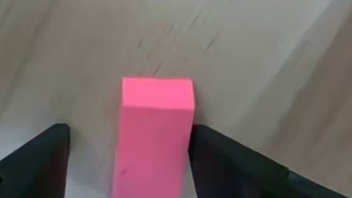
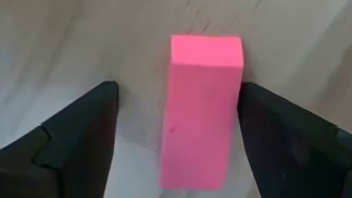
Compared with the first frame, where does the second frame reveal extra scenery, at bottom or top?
bottom
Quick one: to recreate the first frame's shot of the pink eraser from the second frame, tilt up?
yes
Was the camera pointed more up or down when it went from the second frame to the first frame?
up
